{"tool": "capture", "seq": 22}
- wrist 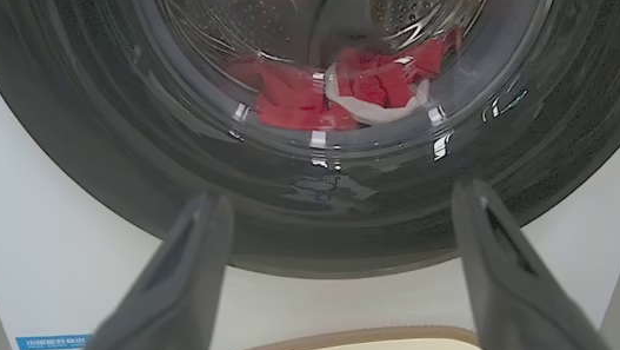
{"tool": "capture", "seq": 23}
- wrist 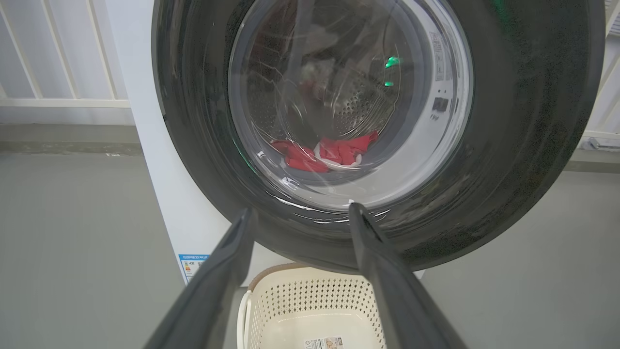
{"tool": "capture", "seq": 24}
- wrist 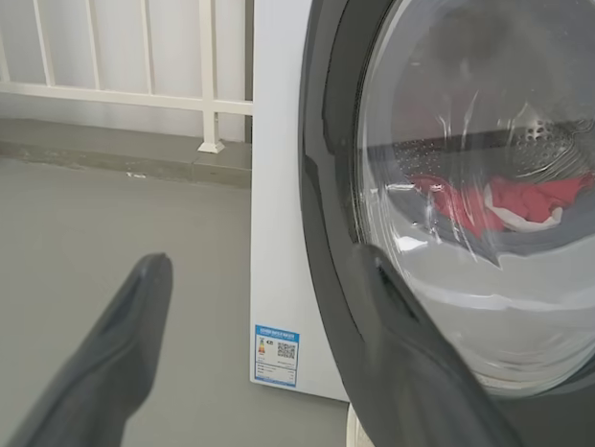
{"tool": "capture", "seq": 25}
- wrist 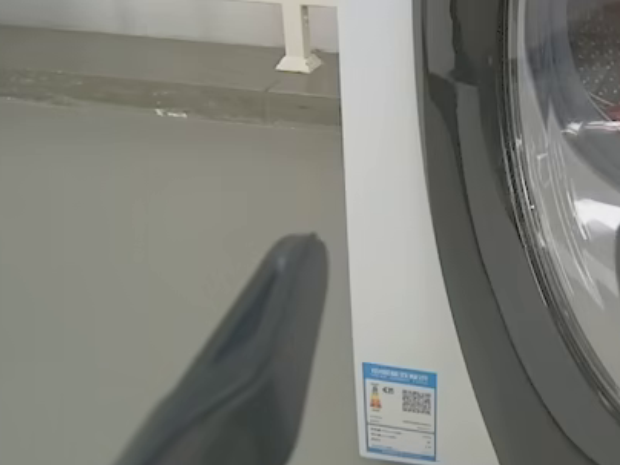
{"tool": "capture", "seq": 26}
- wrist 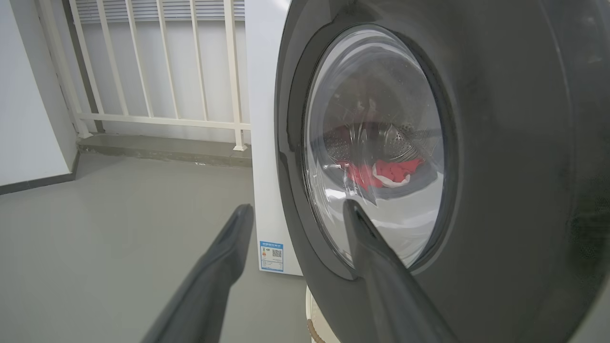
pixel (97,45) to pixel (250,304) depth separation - 50.3 centimetres.
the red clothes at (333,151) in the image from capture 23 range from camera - 44.2 centimetres.
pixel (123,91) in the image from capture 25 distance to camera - 131.2 centimetres.
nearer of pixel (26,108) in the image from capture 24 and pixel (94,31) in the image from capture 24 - Pixel (94,31) in the image from capture 24.
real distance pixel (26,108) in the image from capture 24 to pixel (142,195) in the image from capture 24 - 54.7 centimetres.
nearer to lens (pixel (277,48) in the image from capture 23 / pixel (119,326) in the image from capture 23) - Pixel (277,48) in the image from capture 23.
